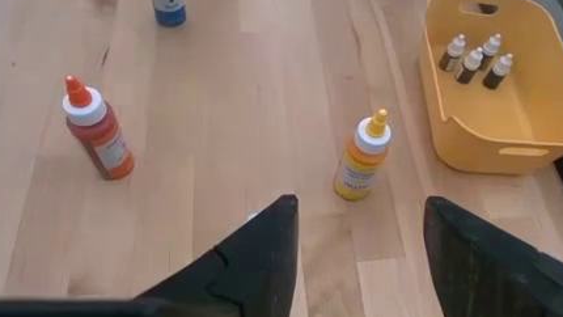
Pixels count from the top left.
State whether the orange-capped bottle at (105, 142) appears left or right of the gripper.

Left

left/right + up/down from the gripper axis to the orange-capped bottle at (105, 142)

18.4 cm left and 5.8 cm down

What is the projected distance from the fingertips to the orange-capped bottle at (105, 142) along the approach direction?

22.2 cm

